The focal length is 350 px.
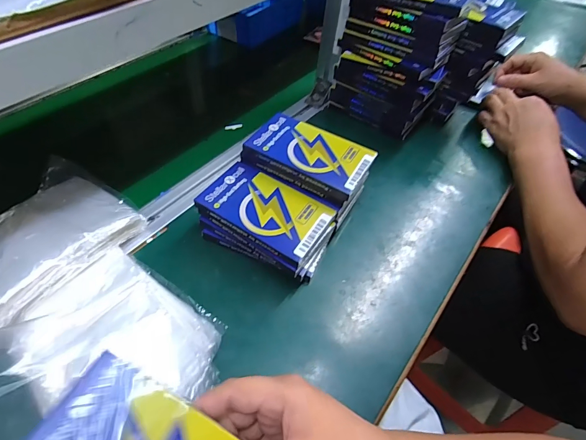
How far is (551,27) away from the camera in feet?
3.263

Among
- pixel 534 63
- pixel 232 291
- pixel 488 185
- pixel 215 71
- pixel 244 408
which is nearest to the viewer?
pixel 244 408

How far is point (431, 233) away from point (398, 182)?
9.3 cm

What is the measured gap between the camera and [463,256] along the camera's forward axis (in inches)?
16.37

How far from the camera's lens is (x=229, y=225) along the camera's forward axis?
1.196ft

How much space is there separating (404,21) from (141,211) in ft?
1.308

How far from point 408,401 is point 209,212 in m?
0.324

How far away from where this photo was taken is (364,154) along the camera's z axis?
1.309 ft

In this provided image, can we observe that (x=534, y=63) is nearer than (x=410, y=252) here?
No

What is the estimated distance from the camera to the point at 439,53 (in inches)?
17.69

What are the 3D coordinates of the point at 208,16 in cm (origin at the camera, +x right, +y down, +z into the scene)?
(-8.7, -20.8, 35.5)

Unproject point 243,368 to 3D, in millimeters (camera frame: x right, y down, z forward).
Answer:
(-46, 136, 321)

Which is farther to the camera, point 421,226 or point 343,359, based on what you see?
point 421,226

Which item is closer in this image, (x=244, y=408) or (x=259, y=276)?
(x=244, y=408)

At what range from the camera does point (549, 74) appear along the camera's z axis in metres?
0.581

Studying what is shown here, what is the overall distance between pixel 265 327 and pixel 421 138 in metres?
0.390

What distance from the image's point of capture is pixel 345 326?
13.77 inches

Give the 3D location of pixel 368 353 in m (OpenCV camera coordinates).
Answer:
(0.071, 0.126, 0.335)

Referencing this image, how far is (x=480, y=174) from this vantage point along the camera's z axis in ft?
1.648

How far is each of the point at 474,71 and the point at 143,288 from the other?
50.4 cm

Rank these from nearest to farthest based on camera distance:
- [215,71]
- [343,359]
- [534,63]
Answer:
[343,359], [534,63], [215,71]

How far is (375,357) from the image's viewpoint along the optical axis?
0.333m

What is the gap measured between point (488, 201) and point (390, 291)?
20.3 centimetres
